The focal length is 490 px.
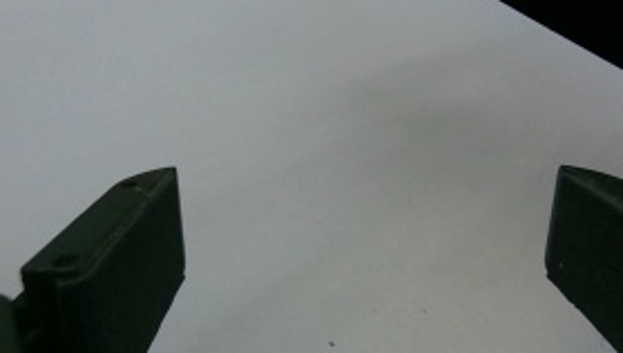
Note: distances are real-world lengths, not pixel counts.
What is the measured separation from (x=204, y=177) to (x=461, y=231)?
0.535 ft

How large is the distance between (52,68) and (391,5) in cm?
34.5

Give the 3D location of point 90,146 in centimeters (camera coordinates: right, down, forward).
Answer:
(-13.1, -1.8, 29.1)

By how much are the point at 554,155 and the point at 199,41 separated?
0.993 ft

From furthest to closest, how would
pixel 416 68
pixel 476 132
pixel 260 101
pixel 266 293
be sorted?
pixel 416 68, pixel 476 132, pixel 260 101, pixel 266 293

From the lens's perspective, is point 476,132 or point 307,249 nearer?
point 307,249

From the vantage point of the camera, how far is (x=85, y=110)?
1.020ft

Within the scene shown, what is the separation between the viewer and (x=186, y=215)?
0.891 feet

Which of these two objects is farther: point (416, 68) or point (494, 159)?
point (416, 68)

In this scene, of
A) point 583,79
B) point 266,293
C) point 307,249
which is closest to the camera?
point 266,293

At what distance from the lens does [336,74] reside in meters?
0.401

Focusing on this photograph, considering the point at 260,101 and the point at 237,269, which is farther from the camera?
the point at 260,101

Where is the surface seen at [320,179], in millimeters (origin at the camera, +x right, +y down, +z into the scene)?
(6, 2, 312)

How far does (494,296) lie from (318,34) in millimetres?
277

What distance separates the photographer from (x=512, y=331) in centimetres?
26.1

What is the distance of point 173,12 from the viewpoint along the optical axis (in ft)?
1.362

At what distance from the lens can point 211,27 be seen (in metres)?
0.411

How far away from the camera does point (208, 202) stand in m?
0.281

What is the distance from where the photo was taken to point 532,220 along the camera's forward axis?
1.072ft

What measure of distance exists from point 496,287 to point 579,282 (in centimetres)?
21.5

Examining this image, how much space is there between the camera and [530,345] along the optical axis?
257 millimetres

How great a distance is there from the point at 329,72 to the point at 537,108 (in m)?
0.194

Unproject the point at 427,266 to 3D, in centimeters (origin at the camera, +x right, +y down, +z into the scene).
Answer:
(6.7, 5.2, 28.1)
